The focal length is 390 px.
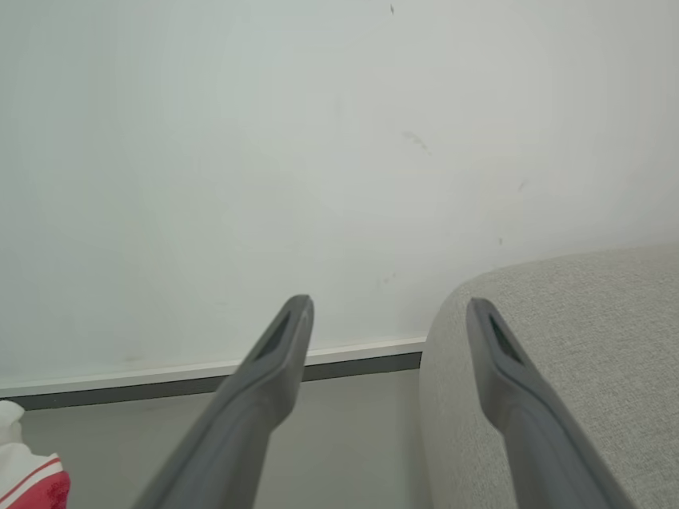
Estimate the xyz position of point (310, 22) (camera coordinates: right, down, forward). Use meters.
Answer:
(-0.034, -0.287, 0.511)

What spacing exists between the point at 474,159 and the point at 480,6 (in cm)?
18.9

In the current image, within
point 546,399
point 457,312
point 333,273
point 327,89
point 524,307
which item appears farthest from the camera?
point 333,273

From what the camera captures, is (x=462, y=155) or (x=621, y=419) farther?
(x=462, y=155)

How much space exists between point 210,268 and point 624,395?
1.976 feet

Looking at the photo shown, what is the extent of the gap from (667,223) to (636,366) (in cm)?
52.0

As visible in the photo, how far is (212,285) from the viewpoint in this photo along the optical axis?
0.688m

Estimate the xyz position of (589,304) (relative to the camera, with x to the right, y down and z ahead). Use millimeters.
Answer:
(202, 40, 290)

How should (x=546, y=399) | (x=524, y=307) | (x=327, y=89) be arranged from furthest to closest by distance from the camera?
(x=327, y=89) > (x=524, y=307) > (x=546, y=399)

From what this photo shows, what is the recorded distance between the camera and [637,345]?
0.781 ft

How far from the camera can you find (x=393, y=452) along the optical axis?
59.6 centimetres

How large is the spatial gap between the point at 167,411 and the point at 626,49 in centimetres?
95.6

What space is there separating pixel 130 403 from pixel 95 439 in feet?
0.281

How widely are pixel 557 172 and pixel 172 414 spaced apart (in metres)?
0.798

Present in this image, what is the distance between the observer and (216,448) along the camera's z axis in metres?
0.066

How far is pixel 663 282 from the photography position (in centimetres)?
28.4

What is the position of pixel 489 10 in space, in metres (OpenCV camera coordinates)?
(0.187, -0.306, 0.485)

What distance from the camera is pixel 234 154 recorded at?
23.20 inches

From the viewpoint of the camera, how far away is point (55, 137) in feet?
1.956

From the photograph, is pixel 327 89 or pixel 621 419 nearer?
pixel 621 419

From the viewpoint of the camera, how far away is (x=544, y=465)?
5.7 centimetres

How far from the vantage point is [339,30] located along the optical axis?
20.13 inches

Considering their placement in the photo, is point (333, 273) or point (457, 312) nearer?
point (457, 312)
